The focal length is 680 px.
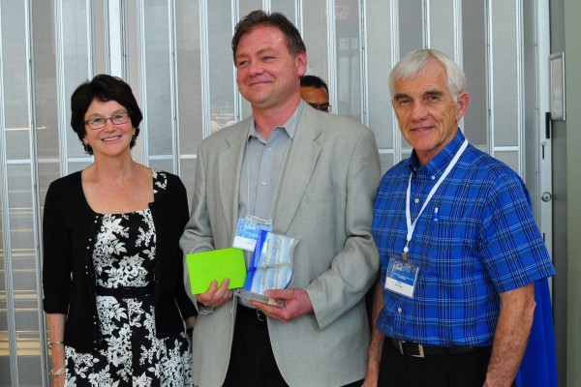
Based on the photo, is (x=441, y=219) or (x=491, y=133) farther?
(x=491, y=133)

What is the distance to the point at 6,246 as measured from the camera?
3.71 m

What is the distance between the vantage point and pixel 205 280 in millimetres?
2281

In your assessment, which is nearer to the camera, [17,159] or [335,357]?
[335,357]

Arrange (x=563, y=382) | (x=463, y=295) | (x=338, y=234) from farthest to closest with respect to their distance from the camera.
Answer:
(x=563, y=382)
(x=338, y=234)
(x=463, y=295)

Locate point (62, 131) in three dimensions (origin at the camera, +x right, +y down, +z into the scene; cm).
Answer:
(-123, -34, 365)

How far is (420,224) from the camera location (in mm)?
2080

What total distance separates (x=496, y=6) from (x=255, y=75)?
67.1 inches

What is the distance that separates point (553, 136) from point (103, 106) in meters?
2.22

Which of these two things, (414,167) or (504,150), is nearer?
(414,167)

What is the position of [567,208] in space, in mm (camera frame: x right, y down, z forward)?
(1343, 73, 3277)

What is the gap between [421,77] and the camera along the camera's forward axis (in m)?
2.08

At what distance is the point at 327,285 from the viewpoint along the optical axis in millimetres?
2271

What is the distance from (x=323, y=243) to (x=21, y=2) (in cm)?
234

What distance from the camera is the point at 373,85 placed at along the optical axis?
3529 millimetres

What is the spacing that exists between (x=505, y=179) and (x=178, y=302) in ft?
4.82

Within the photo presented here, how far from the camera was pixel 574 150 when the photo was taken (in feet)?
10.6

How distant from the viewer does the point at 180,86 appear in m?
3.61

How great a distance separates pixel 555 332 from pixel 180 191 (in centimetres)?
207

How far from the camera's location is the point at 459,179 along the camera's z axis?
80.4 inches

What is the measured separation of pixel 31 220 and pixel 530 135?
2702 mm

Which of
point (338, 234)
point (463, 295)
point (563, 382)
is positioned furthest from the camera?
point (563, 382)

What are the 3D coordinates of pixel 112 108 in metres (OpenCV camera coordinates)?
(-0.71, -0.34, 2.69)
